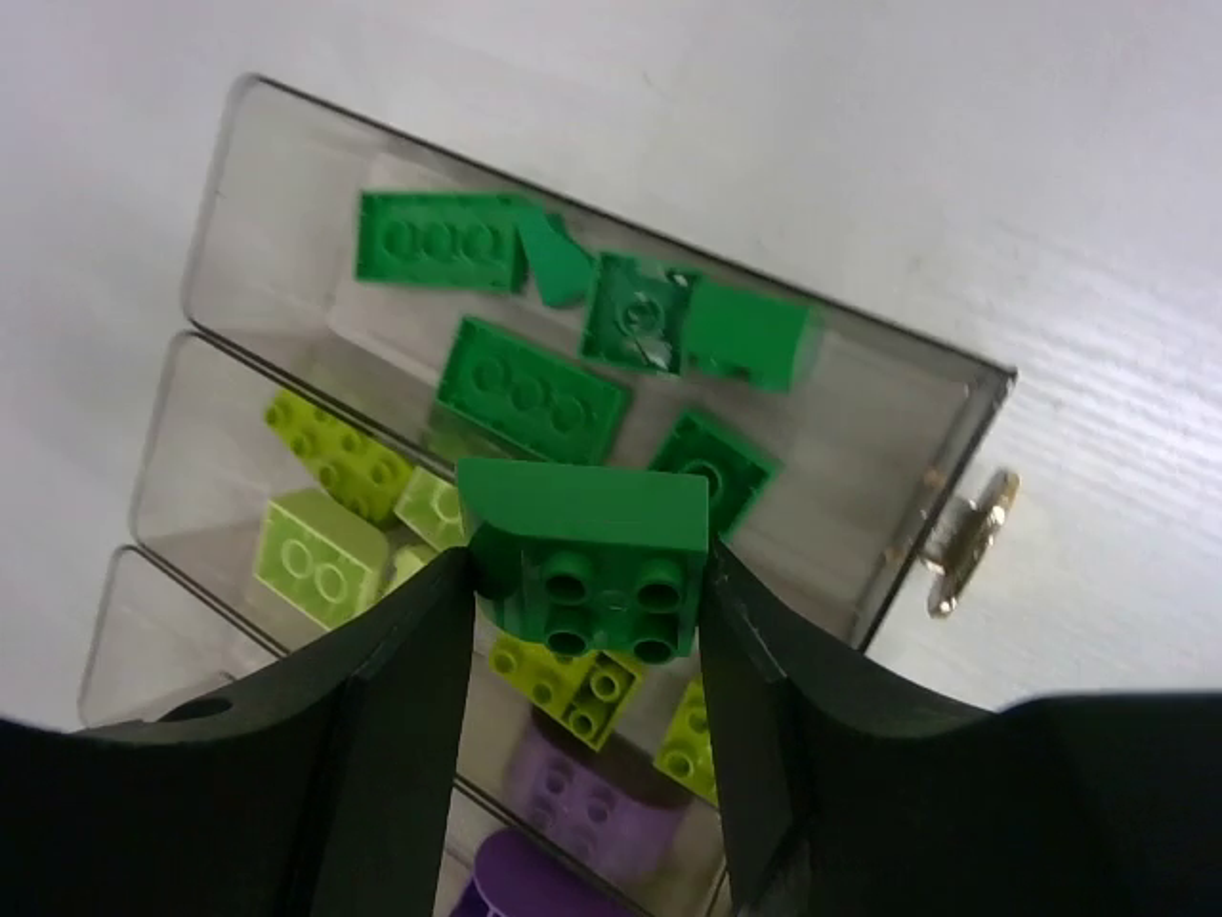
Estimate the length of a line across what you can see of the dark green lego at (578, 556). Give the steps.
Physical span ≈ 3.6 cm
Endpoints: (571, 653), (586, 467)
Apparent span = √((586 − 571)² + (653 − 467)²) = 187 px
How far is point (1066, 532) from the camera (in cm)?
20.0
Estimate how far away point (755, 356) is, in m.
0.194
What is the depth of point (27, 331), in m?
0.358
